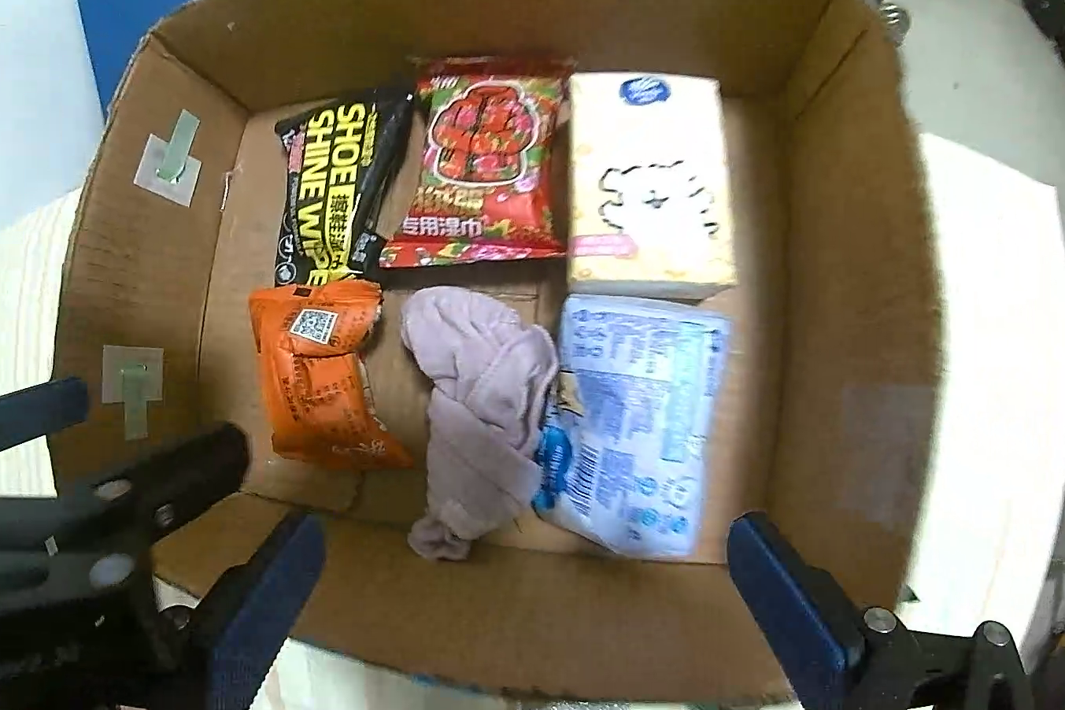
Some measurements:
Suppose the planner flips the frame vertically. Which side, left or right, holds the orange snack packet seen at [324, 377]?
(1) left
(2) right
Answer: 1
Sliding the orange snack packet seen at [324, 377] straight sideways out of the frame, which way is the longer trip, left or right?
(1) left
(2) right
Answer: 2
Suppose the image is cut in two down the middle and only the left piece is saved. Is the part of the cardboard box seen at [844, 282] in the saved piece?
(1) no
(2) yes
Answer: 1
